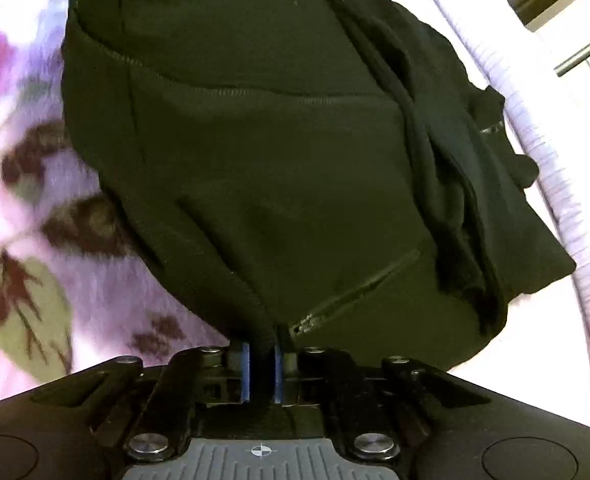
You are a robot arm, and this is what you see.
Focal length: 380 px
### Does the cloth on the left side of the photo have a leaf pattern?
Yes, it does.

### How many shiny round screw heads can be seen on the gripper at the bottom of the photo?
There are two shiny round screw heads.

### Could you figure out which of point x=462, y=187 and point x=24, y=326 is farther away?
Point x=462, y=187

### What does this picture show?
A black gripper is reaching towards a dark garment with zips, which lies on pale and floral purple bedding.

### Which is farther away in this picture, point x=567, y=293 or the spot at pixel x=441, y=173?
Point x=567, y=293

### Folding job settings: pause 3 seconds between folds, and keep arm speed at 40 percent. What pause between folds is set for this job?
The pause between folds is set to 3 seconds.

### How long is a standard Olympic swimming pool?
A standard Olympic swimming pool is 50 metres long.

